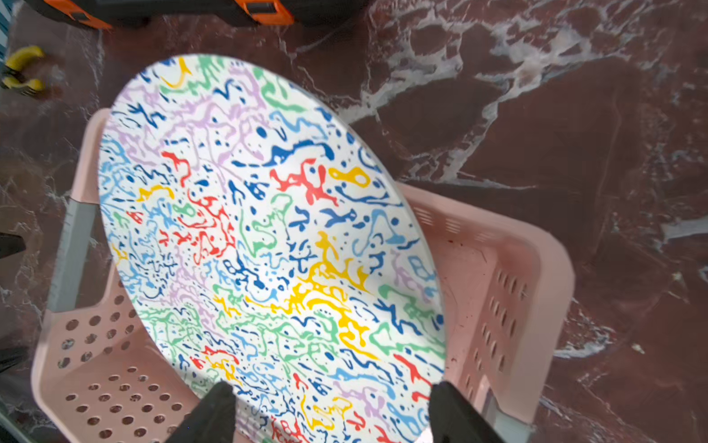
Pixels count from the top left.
**Question:** What's the distance to the surface at column 376, row 30 from the camera position in centimeters? Round it.
**Answer:** 23 cm.

**Question:** Is the surface at column 538, row 370 more remote from the camera than the surface at column 47, row 99?
**Answer:** No.

**Question:** Give me the range from the camera to the surface at column 580, row 326. Use centimeters. Round it.
**Answer:** 18 cm.

